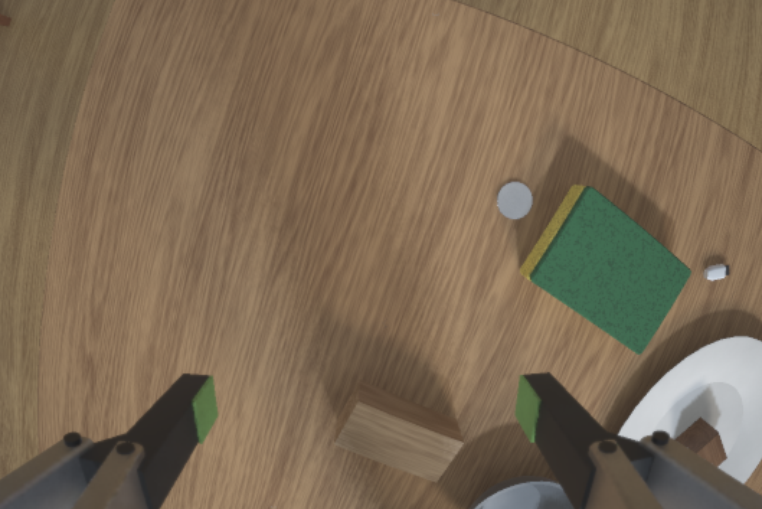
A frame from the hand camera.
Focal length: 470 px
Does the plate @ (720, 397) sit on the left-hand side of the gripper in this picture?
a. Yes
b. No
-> b.
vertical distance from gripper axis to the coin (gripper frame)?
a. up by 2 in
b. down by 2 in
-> a.
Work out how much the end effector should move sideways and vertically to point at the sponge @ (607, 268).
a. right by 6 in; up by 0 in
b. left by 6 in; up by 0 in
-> a.
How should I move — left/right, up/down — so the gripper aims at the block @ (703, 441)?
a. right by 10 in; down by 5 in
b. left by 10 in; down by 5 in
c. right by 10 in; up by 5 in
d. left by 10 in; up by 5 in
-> a.
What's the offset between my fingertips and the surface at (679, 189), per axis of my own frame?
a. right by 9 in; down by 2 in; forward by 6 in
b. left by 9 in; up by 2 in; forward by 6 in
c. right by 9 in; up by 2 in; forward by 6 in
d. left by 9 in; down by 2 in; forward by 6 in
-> c.
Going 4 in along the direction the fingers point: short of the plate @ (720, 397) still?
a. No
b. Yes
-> b.
